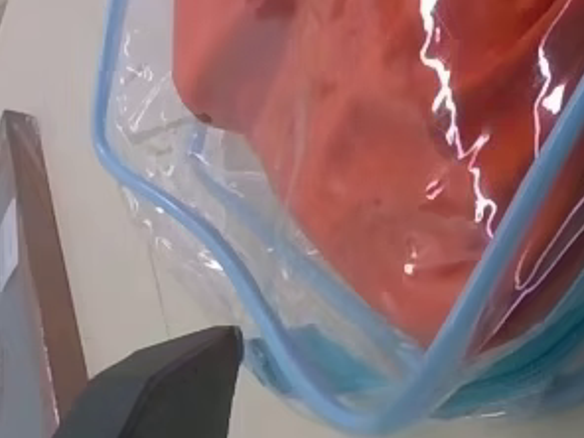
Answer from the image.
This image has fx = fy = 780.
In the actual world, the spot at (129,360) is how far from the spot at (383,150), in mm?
Approximately 43 millimetres.
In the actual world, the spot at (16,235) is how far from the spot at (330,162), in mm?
Approximately 359 millimetres.
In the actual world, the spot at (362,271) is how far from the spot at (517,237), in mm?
Approximately 32 millimetres.
